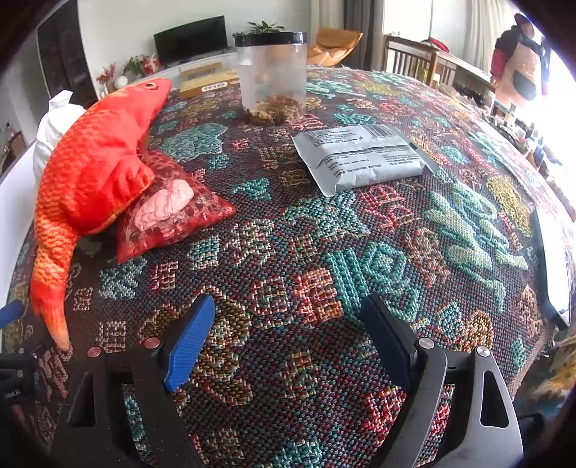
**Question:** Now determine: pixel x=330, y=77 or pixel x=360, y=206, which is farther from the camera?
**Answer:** Pixel x=330, y=77

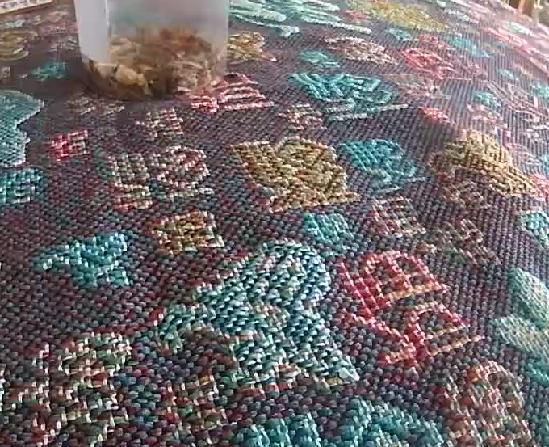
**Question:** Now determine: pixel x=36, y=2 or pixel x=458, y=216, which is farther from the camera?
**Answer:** Pixel x=36, y=2

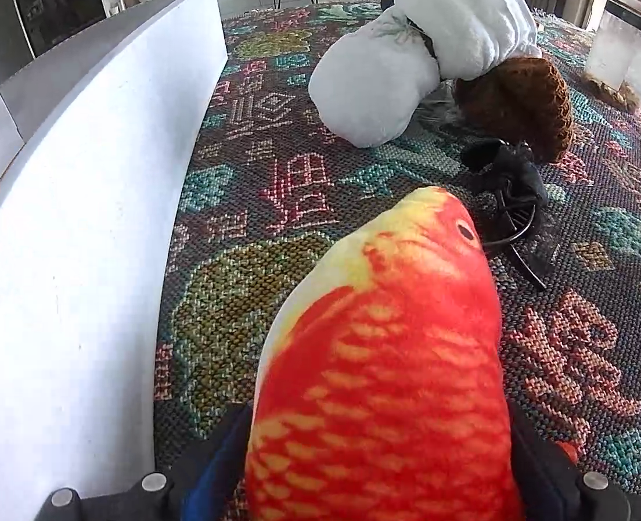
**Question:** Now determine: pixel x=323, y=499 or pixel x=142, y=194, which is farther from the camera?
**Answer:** Pixel x=142, y=194

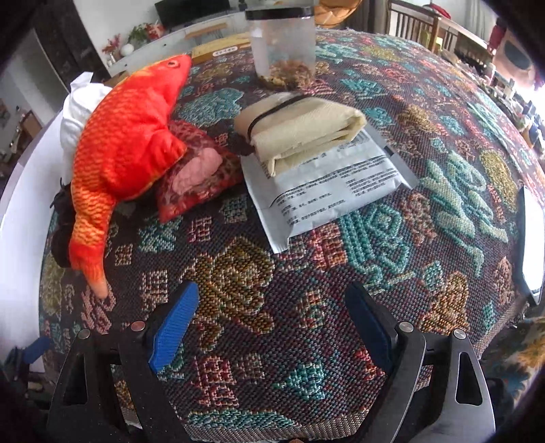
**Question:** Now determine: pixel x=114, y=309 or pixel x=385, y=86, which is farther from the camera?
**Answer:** Pixel x=385, y=86

